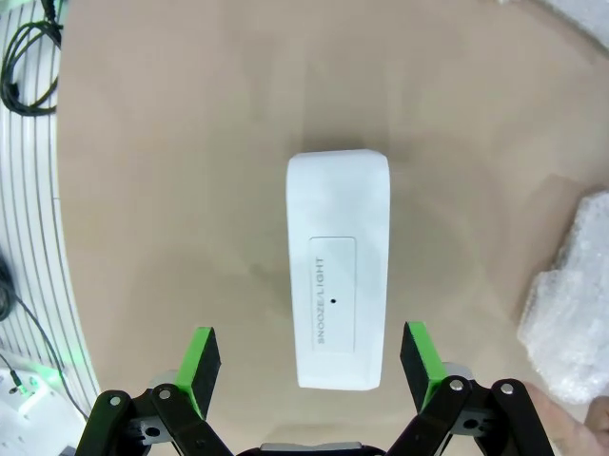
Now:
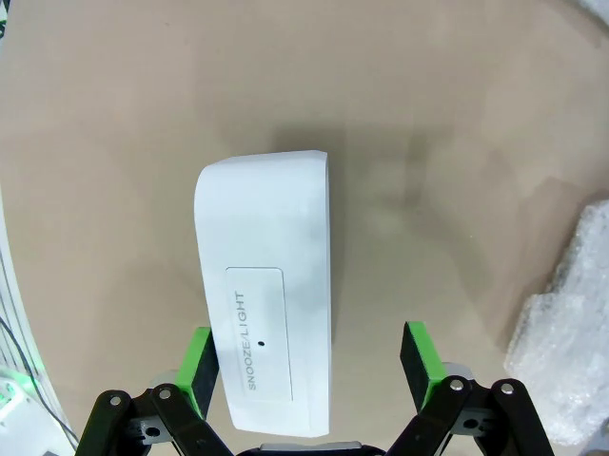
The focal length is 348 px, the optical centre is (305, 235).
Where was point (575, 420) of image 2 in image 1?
[581, 378]
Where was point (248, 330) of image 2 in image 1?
[324, 289]
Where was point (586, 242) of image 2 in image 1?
[583, 227]
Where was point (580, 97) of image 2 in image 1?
[577, 107]
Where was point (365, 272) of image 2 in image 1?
[403, 252]
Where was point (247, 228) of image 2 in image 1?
[330, 206]
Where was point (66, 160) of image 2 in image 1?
[134, 152]
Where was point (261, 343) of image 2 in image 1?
[333, 300]
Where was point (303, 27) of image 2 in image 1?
[354, 47]
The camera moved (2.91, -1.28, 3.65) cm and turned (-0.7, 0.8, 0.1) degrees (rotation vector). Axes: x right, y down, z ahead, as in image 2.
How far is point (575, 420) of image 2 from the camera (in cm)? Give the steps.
In image 1: (581, 378)
Lens distortion: too large to triangulate
Depth by eye ≈ 13.7 cm
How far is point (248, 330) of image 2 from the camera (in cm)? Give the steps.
In image 1: (324, 289)
Lens distortion: small
Corrected for the turn = (324, 289) rotated by (0.7, -0.8, -0.1) degrees = (319, 285)
Disparity in x = 319 − 248 = 71 px
Pixels from centre = 319 − 305 = 14 px
Depth = (focal length × move right − pixels from centre × move ahead) / disparity = (348 × 2.91 − 14 × 3.65) / 71 = (1012.68 − 51.1) / 71 = 961.58 / 71 = 13.5 cm
